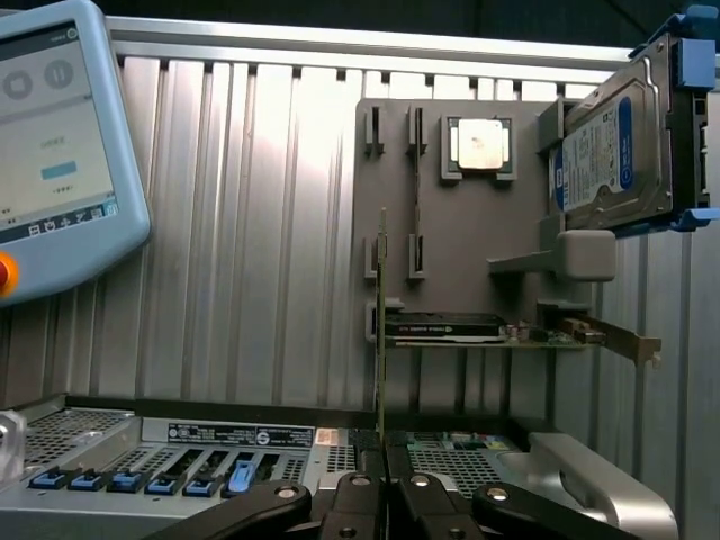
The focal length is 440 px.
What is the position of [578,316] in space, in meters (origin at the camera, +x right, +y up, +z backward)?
(0.170, -0.032, -0.342)

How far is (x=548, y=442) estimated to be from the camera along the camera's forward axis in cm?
30.7

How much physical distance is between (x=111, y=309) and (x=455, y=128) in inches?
13.12

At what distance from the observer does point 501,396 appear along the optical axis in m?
0.383

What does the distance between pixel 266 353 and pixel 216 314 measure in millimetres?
55

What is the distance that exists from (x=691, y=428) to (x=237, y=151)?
0.470m

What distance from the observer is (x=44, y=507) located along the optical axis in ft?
0.699

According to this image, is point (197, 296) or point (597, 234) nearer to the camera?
point (597, 234)

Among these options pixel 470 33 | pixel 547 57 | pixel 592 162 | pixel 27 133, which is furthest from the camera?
pixel 470 33

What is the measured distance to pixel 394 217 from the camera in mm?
382

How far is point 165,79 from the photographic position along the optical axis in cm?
39.5

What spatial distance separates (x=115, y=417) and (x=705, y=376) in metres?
0.508

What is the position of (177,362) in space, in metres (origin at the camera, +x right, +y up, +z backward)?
(-0.155, -0.075, -0.377)

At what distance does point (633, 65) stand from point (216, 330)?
0.358 m

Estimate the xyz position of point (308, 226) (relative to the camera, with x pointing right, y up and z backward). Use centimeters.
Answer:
(-4.4, 4.2, -38.6)

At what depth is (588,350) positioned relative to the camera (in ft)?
1.274

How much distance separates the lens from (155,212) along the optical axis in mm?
386

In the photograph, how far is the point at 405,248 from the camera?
38.0cm

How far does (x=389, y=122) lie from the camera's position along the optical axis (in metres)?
0.387

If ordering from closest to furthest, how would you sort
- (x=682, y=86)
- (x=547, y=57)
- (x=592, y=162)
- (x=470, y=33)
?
(x=682, y=86) → (x=592, y=162) → (x=547, y=57) → (x=470, y=33)

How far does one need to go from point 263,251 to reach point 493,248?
0.653ft

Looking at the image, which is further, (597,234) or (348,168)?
(348,168)

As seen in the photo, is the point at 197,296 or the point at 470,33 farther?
the point at 470,33
